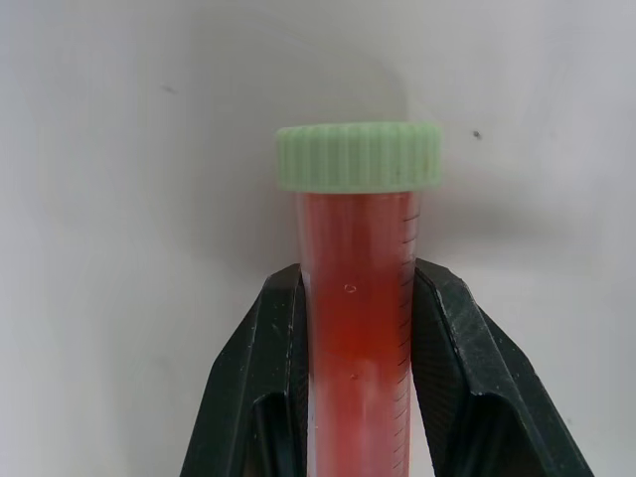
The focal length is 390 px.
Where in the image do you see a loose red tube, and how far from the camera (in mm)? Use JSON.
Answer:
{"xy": [357, 298], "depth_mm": 79}

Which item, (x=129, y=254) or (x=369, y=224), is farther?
(x=129, y=254)

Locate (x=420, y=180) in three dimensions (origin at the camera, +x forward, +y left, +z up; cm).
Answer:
(7.3, -1.9, 1.2)

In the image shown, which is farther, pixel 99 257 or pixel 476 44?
pixel 99 257

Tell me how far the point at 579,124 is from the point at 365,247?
5.6 cm

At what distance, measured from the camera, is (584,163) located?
0.284ft

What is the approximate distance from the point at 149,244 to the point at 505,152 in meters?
0.090

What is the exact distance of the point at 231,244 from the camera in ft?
0.330

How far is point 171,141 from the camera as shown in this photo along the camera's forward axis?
0.308 ft

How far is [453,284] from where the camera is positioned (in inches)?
3.04

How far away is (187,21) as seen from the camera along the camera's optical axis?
0.280ft

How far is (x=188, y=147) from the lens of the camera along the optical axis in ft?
0.307

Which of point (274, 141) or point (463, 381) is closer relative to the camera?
point (463, 381)

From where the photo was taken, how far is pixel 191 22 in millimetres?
85

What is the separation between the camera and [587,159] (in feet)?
0.283

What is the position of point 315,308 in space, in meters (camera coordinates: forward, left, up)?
(0.084, 0.000, -0.014)

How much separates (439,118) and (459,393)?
2.27 inches

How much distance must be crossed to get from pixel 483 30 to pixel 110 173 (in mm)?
93
